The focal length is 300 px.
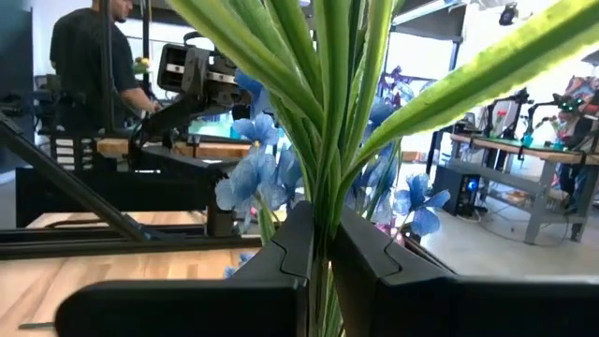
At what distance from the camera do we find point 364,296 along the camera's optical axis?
66 millimetres

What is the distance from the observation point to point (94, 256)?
1.611 ft

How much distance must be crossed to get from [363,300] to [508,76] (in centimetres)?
6.6

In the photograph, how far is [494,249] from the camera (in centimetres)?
250.3

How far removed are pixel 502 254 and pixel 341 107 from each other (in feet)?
9.717

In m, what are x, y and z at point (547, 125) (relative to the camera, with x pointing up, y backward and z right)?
(0.390, -3.026, 2.507)

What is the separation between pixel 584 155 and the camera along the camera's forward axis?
260.0 centimetres

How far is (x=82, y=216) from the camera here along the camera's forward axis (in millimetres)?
625

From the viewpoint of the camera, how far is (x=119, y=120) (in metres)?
1.544

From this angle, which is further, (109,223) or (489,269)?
(489,269)

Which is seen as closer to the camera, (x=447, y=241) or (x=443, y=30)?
(x=447, y=241)

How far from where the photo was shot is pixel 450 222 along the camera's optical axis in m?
3.034

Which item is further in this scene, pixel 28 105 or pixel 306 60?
pixel 28 105

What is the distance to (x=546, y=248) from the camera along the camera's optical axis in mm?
2611

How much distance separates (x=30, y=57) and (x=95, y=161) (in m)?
2.760

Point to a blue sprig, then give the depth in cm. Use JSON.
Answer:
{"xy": [322, 111], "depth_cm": 9.0}

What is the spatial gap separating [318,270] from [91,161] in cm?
167.7

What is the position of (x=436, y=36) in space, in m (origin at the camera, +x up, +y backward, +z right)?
(1.938, -4.579, 2.101)
